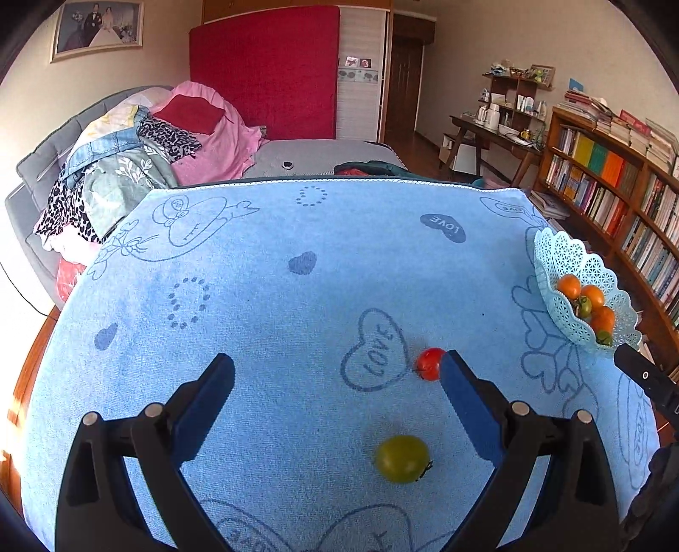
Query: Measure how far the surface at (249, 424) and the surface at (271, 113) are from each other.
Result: 308.5 cm
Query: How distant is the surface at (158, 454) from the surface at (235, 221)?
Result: 32.4 cm
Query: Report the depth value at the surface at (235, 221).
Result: 32.9 cm
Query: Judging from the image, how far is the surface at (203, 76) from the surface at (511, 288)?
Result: 350.6 cm
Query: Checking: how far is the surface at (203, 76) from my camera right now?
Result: 206.6 cm
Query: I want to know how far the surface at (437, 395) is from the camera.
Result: 18.5 cm
